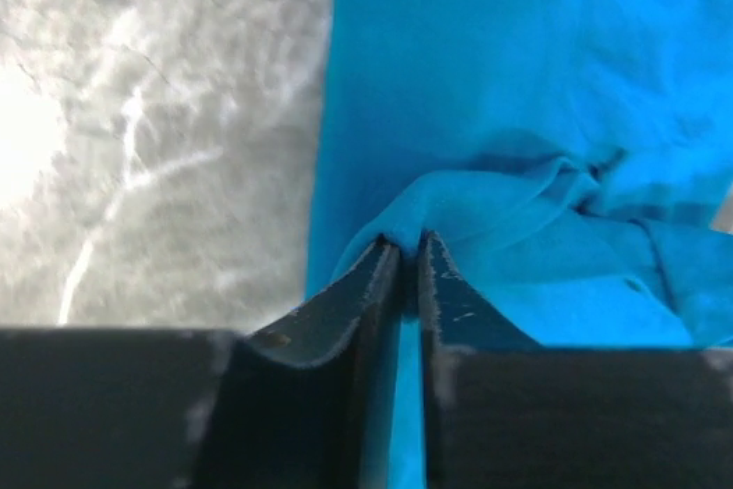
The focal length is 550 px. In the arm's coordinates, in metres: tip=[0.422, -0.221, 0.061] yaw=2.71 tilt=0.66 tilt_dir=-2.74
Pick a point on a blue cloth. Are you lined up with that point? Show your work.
Blue cloth: at (569, 13)
Spot straight below the gripper: (359, 185)
Offset right in the picture ≈ 0.073 m
Offset up in the picture ≈ 0.054 m
Picture right, in the arm's axes = (cos(yaw), sin(yaw)) = (cos(2.71), sin(2.71)) = (-0.908, 0.418)
Picture up, in the arm's axes = (-sin(yaw), cos(yaw)) = (-0.418, -0.908)
Move = offset right × picture right + offset up × picture up = 0.073 × (-0.908, 0.418) + 0.054 × (-0.418, -0.908) = (-0.089, -0.019) m
Target = tip + move = (0.422, -0.221) + (-0.089, -0.019) = (0.333, -0.240) m
Length of the move = √((-0.089)² + (-0.019)²) = 0.091 m
Lined up (within 0.02 m)? 0.091 ≥ 0.02, so no
